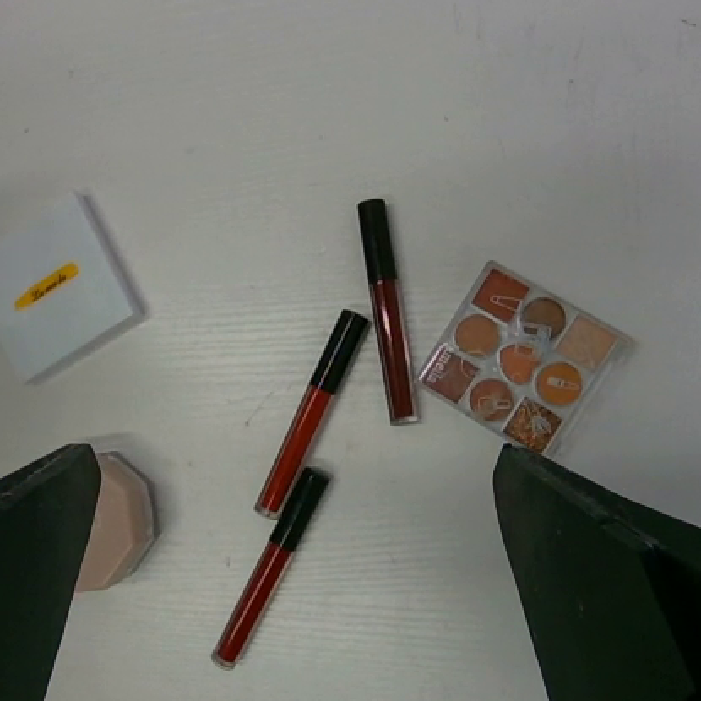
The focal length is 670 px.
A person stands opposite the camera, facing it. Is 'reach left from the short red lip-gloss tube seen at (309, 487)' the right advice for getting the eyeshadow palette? Yes
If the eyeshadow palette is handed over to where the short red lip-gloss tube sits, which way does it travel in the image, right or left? Left
